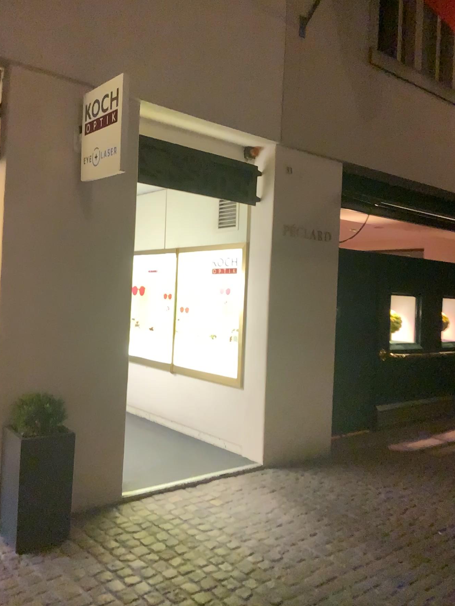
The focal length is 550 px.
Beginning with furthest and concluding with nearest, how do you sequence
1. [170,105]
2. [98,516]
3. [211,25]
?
1. [211,25]
2. [170,105]
3. [98,516]

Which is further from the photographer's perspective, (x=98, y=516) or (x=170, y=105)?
(x=170, y=105)

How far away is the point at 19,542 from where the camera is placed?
133 inches

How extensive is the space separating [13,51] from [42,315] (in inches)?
69.3

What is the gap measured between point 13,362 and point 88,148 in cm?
151

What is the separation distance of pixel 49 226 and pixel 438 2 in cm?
344

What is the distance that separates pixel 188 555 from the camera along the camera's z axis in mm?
3481

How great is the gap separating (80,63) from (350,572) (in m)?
3.81

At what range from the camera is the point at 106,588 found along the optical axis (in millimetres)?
3057

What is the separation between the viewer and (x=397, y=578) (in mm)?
3362

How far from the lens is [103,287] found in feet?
13.5

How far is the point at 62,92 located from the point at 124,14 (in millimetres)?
806

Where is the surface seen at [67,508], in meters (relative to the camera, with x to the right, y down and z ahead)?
(-1.04, 1.34, 3.62)

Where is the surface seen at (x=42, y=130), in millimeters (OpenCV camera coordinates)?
(-1270, -1181, 3719)

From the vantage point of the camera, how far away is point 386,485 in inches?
190

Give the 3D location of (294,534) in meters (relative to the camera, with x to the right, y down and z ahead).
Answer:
(0.46, 1.60, 3.85)

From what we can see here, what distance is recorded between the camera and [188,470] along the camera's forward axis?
15.8 ft

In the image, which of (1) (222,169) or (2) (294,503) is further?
(1) (222,169)

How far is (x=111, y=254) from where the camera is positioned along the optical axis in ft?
13.5

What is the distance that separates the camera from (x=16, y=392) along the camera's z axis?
370 centimetres

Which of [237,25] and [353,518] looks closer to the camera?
[353,518]

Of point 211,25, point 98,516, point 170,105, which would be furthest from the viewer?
point 211,25

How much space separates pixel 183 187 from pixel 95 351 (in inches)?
64.6
